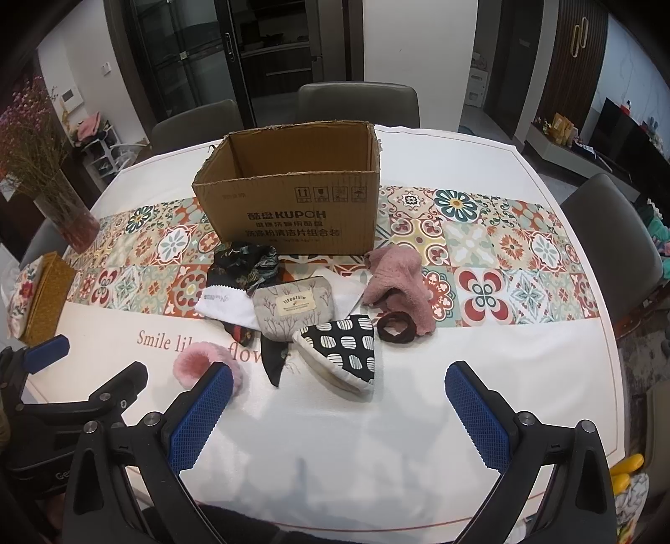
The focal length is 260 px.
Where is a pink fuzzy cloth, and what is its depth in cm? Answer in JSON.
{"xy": [394, 265], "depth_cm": 32.0}
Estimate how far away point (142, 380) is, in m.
0.119
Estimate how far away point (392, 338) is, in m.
0.311
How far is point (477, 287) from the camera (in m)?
0.353
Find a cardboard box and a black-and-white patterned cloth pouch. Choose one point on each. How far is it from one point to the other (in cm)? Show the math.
Cardboard box: pixel (298, 189), depth: about 27.8 cm
Black-and-white patterned cloth pouch: pixel (338, 350), depth: about 26.2 cm
Gap across the image: about 18.2 cm
Depth gap = 27.8 - 26.2 = 1.6 cm
Total distance = sqrt(gap across the image^2 + depth gap^2) = sqrt(18.2^2 + 1.6^2) = 18.3 cm
